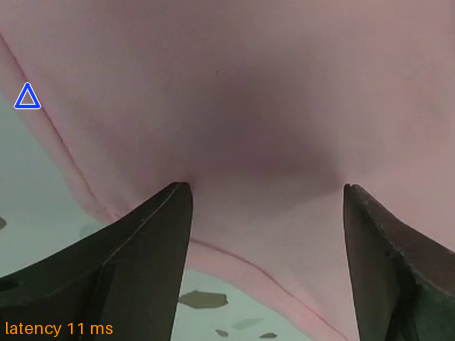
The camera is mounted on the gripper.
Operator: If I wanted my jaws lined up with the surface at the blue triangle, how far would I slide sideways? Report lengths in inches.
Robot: 2.8 inches left.
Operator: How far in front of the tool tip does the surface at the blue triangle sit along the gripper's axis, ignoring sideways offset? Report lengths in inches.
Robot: 0.6 inches.
